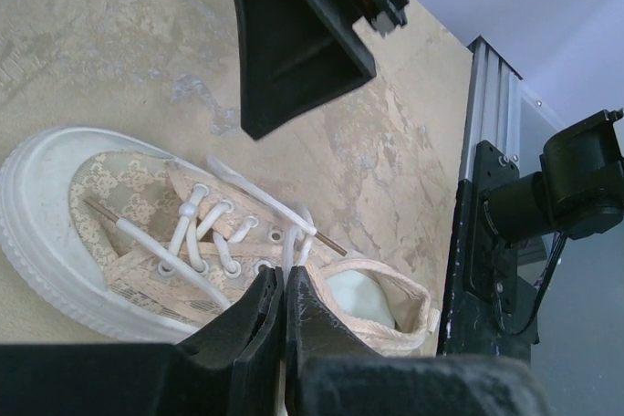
the shoe near [140, 237] offset from fingertips along pointing direction	3 centimetres
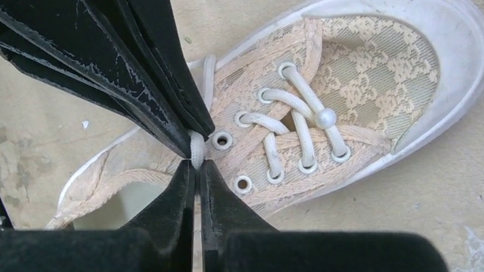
the shoe near [346, 85] offset from fingertips along pointing direction	5 centimetres
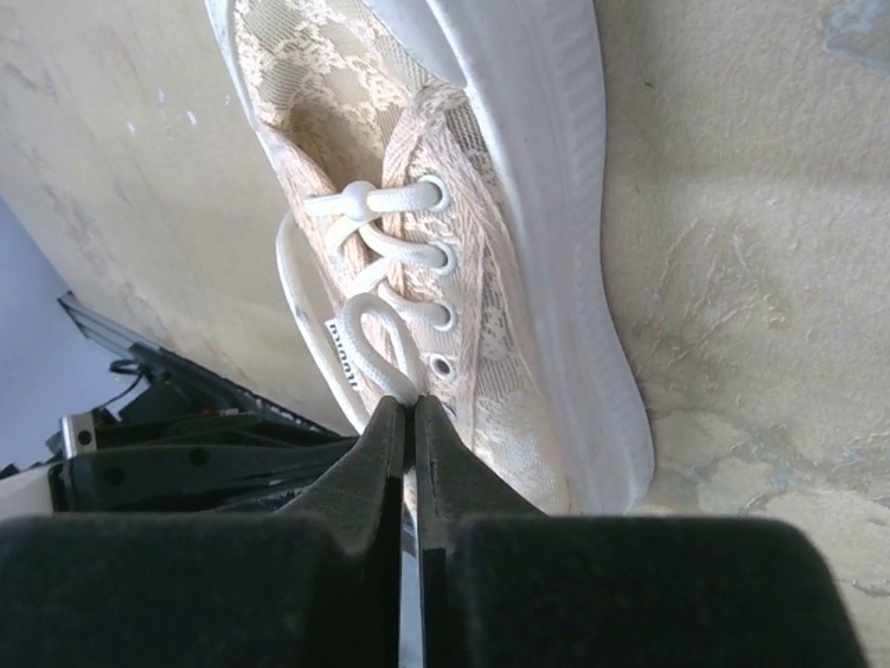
the sole near [534, 80] offset from fingertips along pointing direction	4 centimetres
